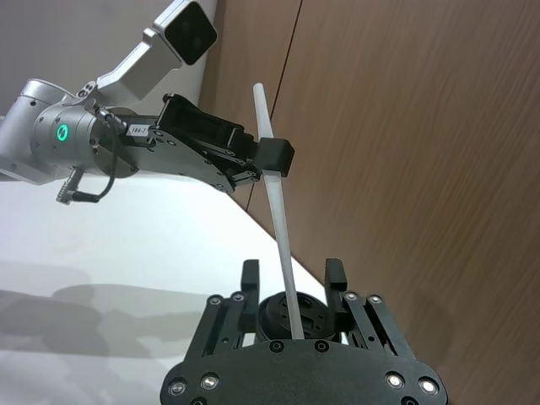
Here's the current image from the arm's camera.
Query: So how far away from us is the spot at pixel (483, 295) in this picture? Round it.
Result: 0.38 m
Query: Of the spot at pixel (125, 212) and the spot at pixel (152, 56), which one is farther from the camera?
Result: The spot at pixel (125, 212)
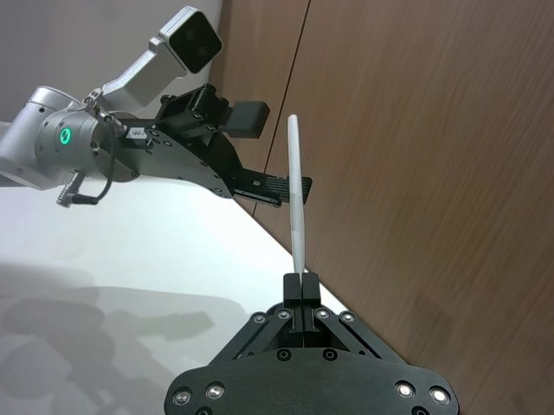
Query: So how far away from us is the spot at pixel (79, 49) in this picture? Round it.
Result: 0.77 m
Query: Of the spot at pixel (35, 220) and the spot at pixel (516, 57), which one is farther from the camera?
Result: The spot at pixel (35, 220)
